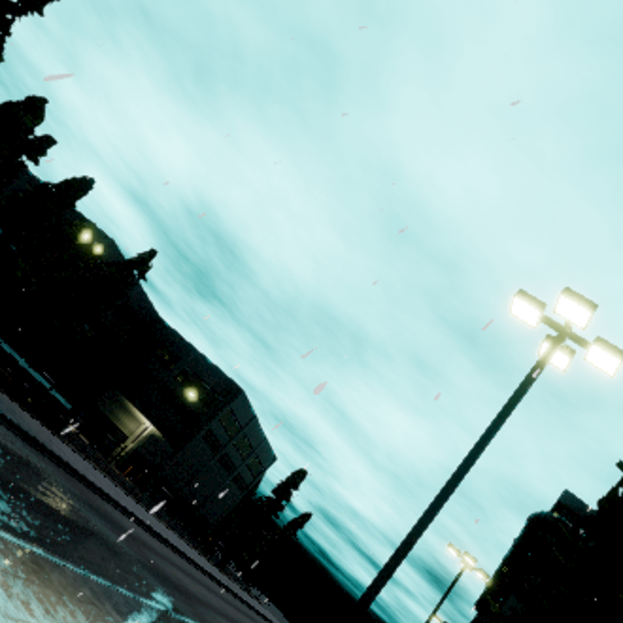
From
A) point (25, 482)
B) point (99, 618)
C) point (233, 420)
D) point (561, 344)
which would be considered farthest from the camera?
point (233, 420)

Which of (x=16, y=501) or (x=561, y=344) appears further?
(x=16, y=501)

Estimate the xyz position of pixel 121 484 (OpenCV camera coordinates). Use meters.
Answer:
(-14.20, 13.19, 51.28)

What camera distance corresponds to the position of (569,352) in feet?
40.1

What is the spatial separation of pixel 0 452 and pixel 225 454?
202 feet

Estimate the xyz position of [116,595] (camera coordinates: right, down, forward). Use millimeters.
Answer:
(-4812, 7221, 17210)

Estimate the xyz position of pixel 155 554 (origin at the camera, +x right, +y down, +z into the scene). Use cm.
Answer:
(-811, 1314, 3621)

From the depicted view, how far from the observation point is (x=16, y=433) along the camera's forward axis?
28539mm

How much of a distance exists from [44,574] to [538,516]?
25.5 metres

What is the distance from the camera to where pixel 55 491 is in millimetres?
25061

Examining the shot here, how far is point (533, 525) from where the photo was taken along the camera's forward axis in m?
31.7

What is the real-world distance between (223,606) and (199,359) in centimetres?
3805

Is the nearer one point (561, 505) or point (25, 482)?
point (25, 482)

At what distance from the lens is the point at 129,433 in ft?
217

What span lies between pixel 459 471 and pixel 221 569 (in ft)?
239

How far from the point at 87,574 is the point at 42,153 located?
6229 centimetres

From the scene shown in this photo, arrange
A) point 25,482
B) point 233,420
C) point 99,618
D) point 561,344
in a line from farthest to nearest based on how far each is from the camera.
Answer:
1. point 233,420
2. point 25,482
3. point 99,618
4. point 561,344

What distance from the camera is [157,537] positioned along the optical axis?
147 ft

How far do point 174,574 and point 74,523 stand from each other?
14.6m

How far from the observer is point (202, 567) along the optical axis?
54020mm

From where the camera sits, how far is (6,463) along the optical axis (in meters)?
21.5

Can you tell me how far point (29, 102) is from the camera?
5703 centimetres
